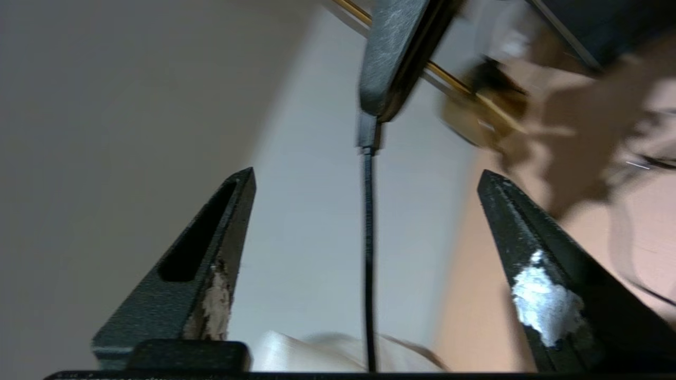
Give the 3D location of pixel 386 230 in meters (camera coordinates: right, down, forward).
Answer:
(0.072, 0.053, 0.532)

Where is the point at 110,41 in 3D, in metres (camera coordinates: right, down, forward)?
(-0.278, -0.188, 0.414)

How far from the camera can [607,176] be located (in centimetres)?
41.7

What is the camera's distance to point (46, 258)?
349mm

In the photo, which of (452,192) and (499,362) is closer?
(499,362)

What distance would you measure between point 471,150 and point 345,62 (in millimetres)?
287

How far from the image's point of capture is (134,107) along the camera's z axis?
41.2cm

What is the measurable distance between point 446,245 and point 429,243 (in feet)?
0.120

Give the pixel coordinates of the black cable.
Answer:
(368, 237)

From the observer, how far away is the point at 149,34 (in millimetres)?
436

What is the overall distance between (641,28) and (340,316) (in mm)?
541

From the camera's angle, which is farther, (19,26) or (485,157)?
(485,157)

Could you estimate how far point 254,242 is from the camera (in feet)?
1.464

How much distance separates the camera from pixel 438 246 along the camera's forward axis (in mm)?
573

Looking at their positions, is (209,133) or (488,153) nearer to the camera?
(209,133)

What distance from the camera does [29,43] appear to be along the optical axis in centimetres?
37.9

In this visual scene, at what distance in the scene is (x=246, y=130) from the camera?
46.9cm
